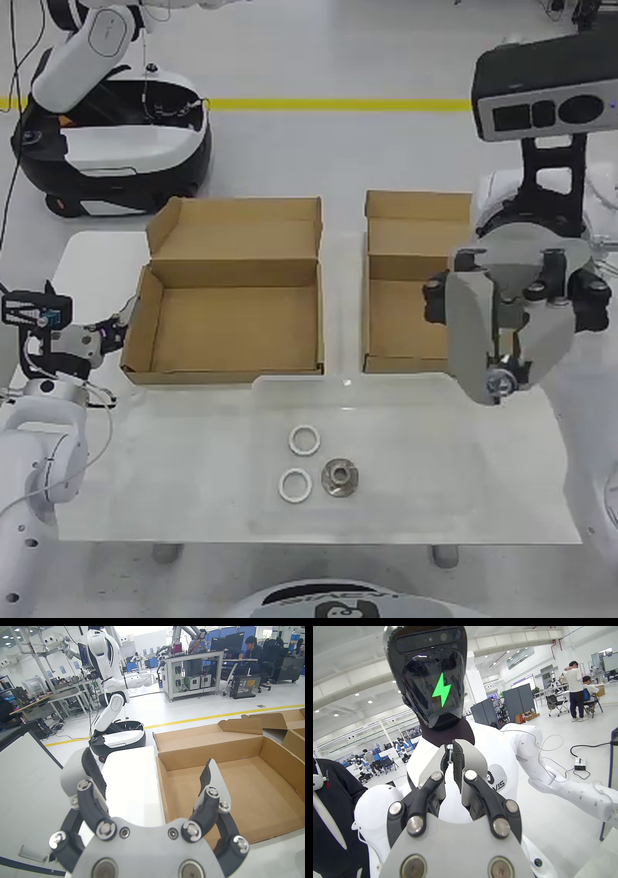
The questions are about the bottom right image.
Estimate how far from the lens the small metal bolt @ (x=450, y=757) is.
approximately 13 centimeters

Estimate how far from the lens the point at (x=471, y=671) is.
approximately 505 centimeters

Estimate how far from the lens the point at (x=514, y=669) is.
approximately 629 centimeters

